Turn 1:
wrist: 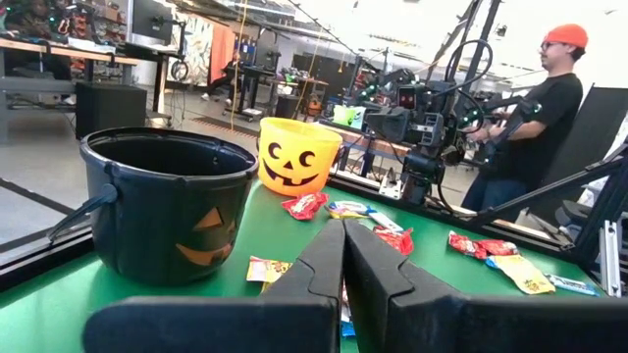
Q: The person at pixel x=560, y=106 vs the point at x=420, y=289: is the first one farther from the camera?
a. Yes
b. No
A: a
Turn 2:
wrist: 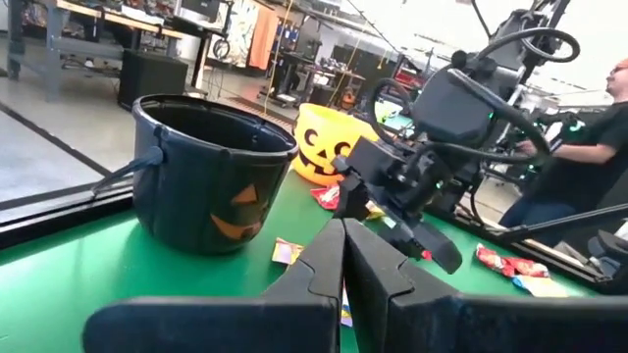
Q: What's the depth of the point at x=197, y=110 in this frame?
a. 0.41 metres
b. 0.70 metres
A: a
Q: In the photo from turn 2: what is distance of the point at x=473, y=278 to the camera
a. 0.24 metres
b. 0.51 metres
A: b
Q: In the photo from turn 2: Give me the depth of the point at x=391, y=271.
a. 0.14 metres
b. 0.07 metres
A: b
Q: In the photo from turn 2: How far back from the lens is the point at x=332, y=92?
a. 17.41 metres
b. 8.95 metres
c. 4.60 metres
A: c
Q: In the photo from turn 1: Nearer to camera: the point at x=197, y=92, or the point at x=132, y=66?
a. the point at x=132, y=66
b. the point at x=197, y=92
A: a
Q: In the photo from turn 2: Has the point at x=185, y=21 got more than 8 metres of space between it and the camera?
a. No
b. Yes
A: a
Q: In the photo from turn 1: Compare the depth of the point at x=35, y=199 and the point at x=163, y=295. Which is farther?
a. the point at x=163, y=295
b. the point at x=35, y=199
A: b
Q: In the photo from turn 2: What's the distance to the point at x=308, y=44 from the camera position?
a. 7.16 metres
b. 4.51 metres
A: b
